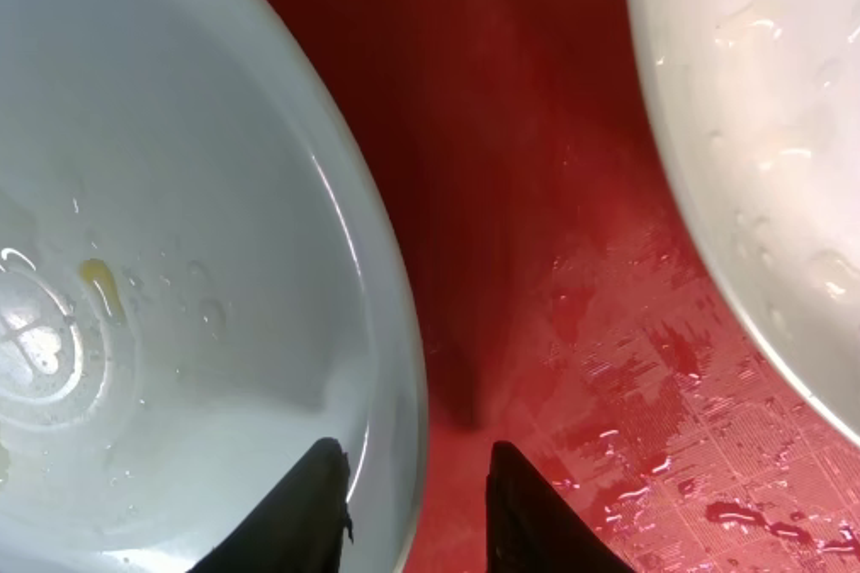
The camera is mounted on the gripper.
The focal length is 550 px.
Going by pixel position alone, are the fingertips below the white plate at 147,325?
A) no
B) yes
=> B
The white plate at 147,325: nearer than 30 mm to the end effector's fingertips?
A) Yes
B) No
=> B
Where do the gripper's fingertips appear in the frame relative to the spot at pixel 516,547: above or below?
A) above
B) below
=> A
